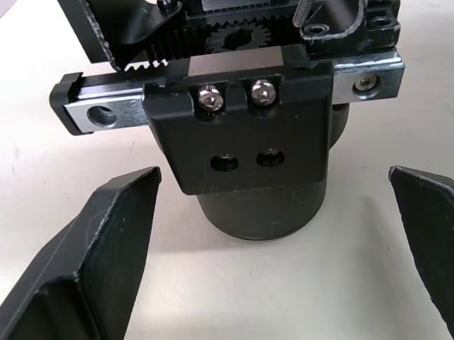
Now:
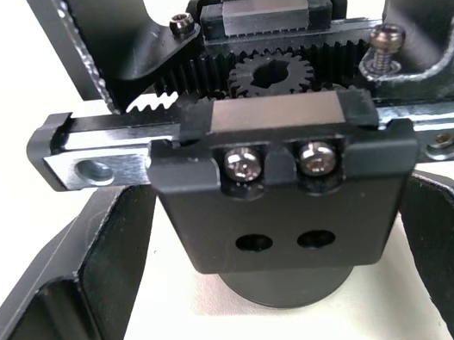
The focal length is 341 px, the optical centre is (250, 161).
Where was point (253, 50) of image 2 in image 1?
[225, 21]
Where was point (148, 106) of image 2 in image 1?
[142, 66]
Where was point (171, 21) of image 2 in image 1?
[158, 0]
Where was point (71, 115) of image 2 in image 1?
[81, 75]
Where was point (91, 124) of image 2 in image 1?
[98, 80]
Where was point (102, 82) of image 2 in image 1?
[106, 44]
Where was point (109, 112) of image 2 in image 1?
[112, 69]
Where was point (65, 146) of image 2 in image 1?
[79, 96]
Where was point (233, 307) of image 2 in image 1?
[219, 242]
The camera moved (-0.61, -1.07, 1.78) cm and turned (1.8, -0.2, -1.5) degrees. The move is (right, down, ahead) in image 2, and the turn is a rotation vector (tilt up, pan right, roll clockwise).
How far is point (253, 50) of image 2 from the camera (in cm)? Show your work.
Match in image 1: (225, 21)
Lens distortion: small
With the camera's turn undone = (225, 21) rotated by (-1.8, 0.2, 1.5) degrees = (230, 33)
Disparity in x = 230 - 253 = -23 px
Pixels from centre = 230 - 250 = -20 px
Depth = (focal length * move right - pixels from centre * move ahead) / disparity = (341 * (-0.61) - (-20) * 1.78) / (-23) = (-208.01 - (-35.6)) / (-23) = -172.41 / (-23) = 7.5 cm
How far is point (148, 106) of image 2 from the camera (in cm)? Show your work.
Match in image 1: (142, 66)
Lens distortion: small
With the camera's turn undone = (142, 66) rotated by (-1.8, 0.2, 1.5) degrees = (147, 75)
Disparity in y = 75 - 106 = -31 px
Pixels from centre = 75 - 161 = -86 px
Depth = (focal length * move down - pixels from centre * move ahead) / disparity = (341 * (-1.07) - (-86) * 1.78) / (-31) = (-364.87 - (-153.08)) / (-31) = -211.79 / (-31) = 6.8 cm
